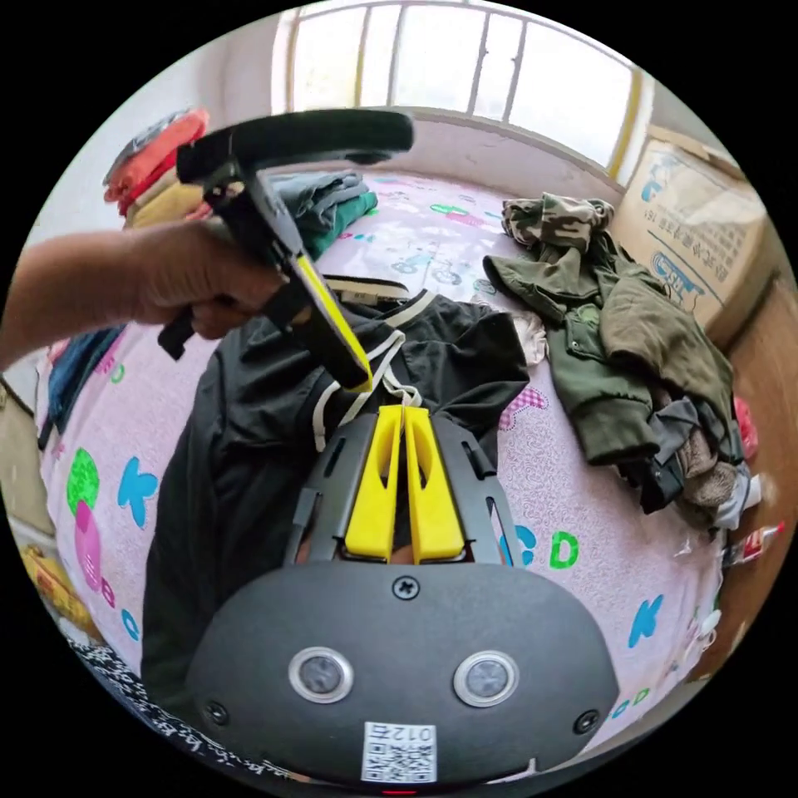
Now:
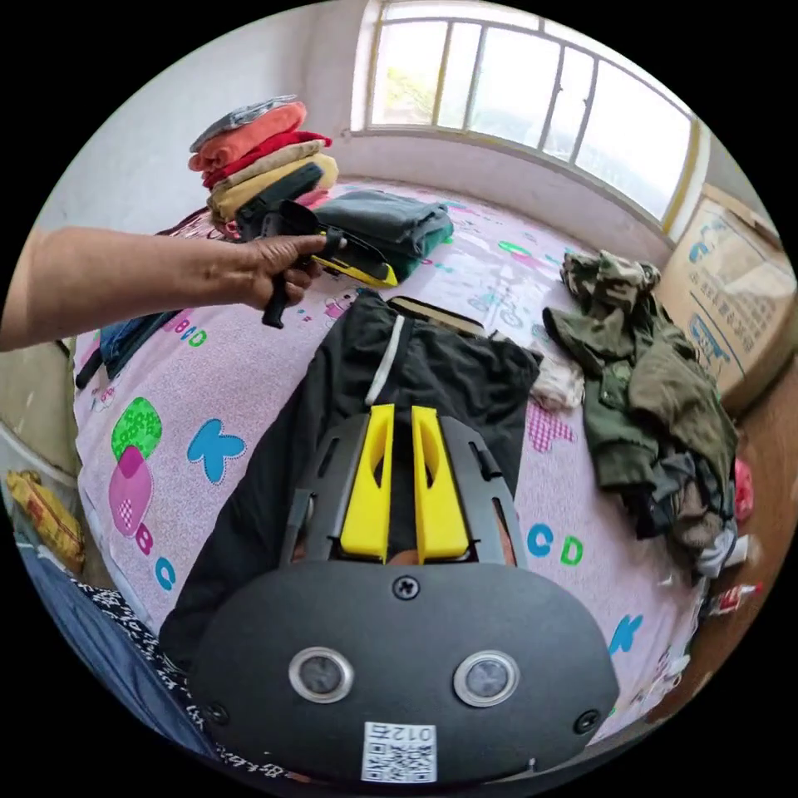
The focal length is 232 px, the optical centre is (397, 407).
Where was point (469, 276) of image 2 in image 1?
[394, 241]
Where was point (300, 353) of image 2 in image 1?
[200, 364]
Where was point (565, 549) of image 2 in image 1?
[555, 549]
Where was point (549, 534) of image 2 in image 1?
[529, 537]
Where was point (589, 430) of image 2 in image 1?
[562, 389]
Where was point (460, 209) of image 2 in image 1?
[389, 183]
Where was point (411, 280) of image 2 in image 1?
[327, 257]
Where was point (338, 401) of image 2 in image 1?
[232, 414]
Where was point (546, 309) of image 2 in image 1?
[486, 258]
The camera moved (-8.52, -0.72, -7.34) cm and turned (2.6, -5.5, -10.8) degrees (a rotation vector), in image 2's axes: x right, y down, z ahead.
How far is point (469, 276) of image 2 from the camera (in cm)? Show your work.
Match in image 1: (394, 241)
Lens distortion: too large to triangulate
Depth by eye: about 57.3 cm
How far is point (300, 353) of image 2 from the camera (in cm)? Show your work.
Match in image 1: (200, 364)
Lens distortion: too large to triangulate
Depth by eye: about 38.1 cm
